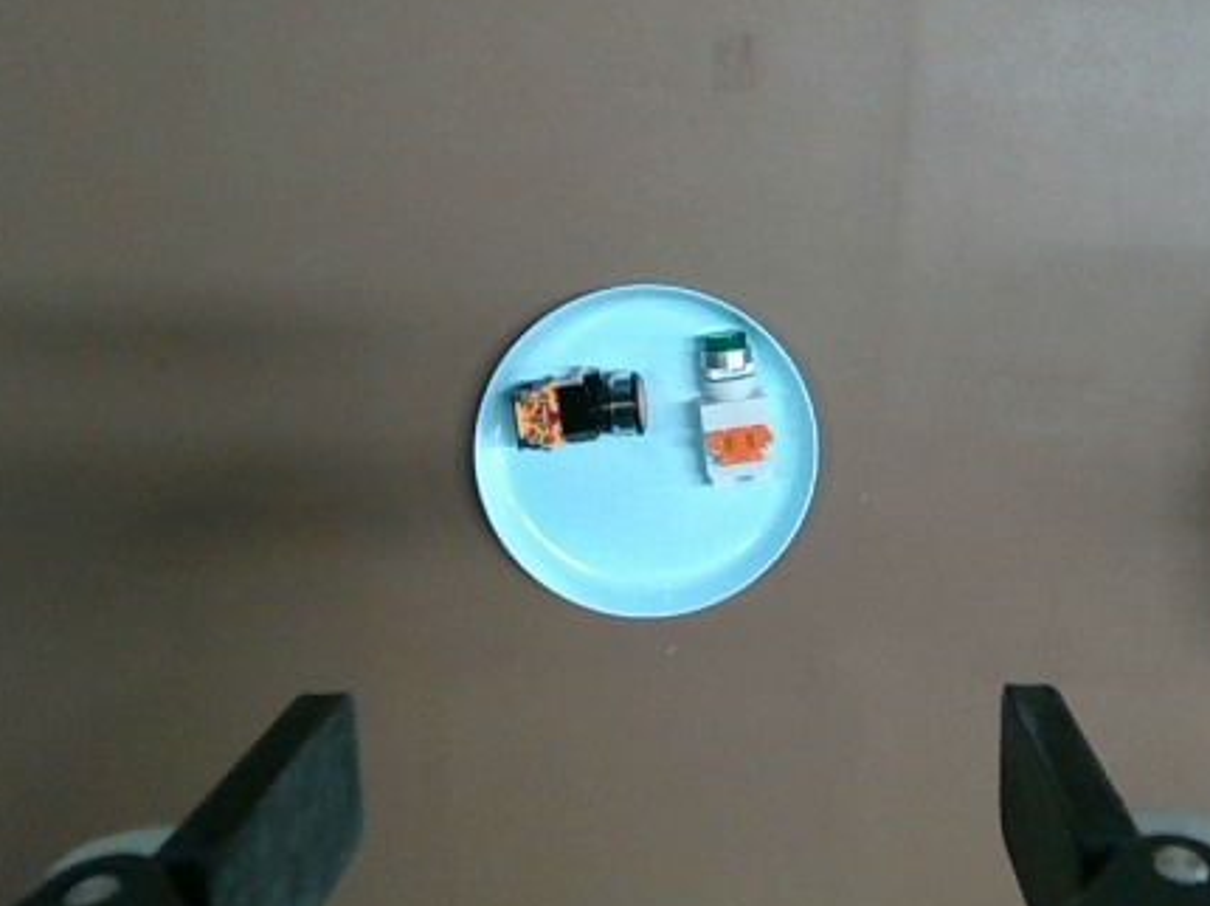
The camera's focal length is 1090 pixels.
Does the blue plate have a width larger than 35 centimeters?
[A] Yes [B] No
B
